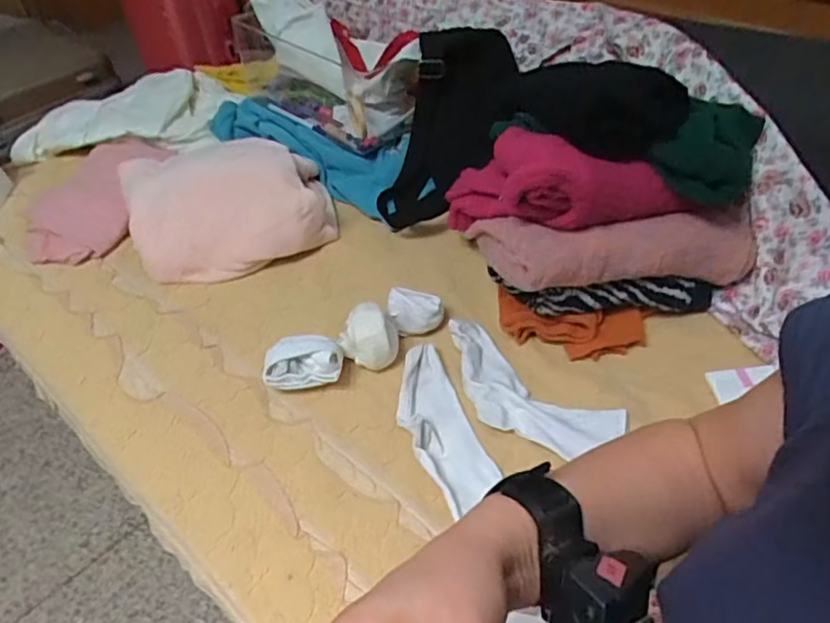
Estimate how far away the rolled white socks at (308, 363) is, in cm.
72.0
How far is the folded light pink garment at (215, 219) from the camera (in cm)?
91.6
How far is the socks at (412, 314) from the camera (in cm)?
77.8
